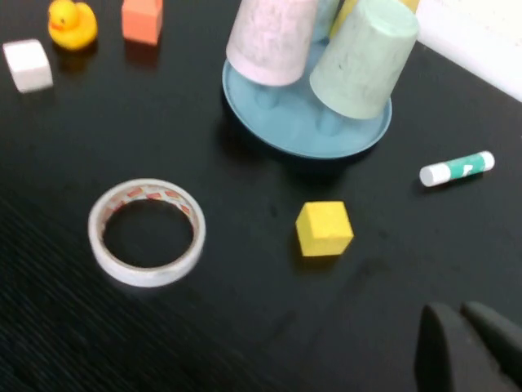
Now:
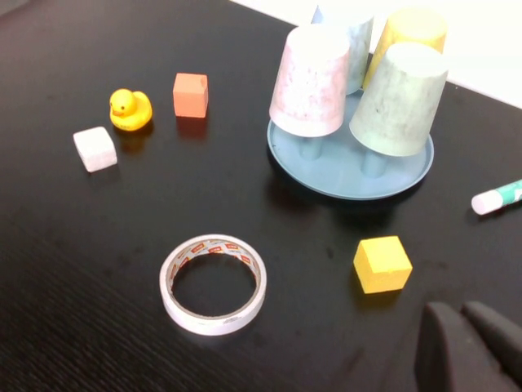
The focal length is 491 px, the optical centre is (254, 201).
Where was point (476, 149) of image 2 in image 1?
[433, 117]
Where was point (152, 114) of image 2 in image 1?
[96, 32]
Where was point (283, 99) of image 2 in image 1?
[242, 38]
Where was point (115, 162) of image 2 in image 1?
[50, 82]
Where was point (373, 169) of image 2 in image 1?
[328, 127]
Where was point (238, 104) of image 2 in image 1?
[195, 35]
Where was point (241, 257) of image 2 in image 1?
[180, 207]
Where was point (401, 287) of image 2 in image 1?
[340, 252]
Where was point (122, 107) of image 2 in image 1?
[62, 20]
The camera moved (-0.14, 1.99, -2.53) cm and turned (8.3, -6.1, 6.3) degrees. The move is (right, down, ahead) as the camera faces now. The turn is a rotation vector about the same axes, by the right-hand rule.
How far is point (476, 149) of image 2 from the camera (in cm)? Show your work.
Match in image 1: (433, 117)
Lens distortion: small
Corrected for the turn = (433, 117) rotated by (-8.3, 6.1, -6.3) degrees = (484, 164)
Disparity in y = 164 − 149 = 15 px
Pixels from centre = 164 − 201 = -37 px
Depth = (focal length × move down − pixels from centre × move ahead) / disparity = (491 × 1.99 − (-37) × (-2.53)) / 15 = (977.09 − 93.61) / 15 = 883.48 / 15 = 58.9 cm
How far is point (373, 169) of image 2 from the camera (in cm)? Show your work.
Match in image 1: (328, 127)
Lens distortion: small
Corrected for the turn = (328, 127) rotated by (-8.3, 6.1, -6.3) degrees = (376, 187)
Disparity in y = 187 − 169 = 18 px
Pixels from centre = 187 − 201 = -14 px
Depth = (focal length × move down − pixels from centre × move ahead) / disparity = (491 × 1.99 − (-14) × (-2.53)) / 18 = (977.09 − 35.42) / 18 = 941.67 / 18 = 52.3 cm
